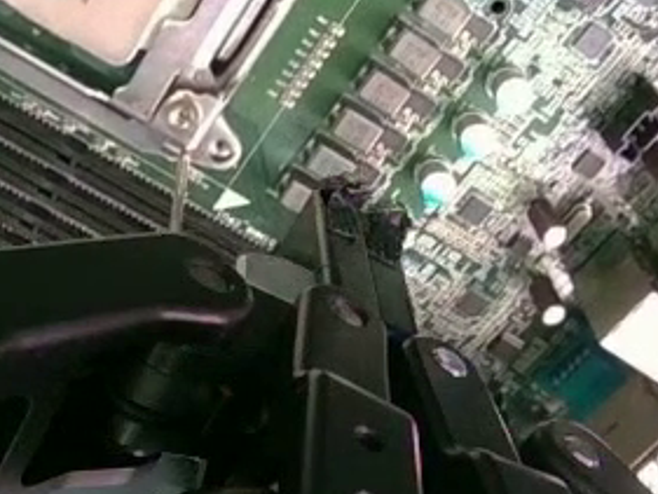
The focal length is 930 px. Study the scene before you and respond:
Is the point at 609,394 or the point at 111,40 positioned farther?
the point at 609,394

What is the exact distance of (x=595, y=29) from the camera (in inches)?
8.02

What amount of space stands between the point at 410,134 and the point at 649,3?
57mm

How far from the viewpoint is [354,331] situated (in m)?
0.12

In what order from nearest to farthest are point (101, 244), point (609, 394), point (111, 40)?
1. point (101, 244)
2. point (111, 40)
3. point (609, 394)

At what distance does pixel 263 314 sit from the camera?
4.79 inches

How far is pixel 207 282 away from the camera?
112mm

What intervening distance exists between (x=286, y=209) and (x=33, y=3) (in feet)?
0.24

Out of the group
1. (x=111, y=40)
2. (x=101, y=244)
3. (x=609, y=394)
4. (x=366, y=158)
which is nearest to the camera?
(x=101, y=244)

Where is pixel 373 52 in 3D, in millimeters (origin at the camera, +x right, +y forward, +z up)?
(9, 205, 42)

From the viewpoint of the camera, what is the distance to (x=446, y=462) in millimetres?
107

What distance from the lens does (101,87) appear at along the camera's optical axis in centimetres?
20.3

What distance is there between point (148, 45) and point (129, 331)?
11.0 centimetres

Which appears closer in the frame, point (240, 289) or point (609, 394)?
point (240, 289)

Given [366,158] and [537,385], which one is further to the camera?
[537,385]

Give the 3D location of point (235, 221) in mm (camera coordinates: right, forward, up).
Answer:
(-23, 224, 6)

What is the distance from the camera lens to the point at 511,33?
205 mm

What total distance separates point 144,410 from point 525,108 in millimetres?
132

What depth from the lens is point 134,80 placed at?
199 mm

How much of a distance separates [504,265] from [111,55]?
10.7 centimetres

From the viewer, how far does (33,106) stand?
0.684 feet

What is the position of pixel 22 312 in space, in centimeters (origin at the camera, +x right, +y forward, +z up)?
(-3.0, 9.0, -0.6)

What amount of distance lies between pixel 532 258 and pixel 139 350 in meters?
0.15
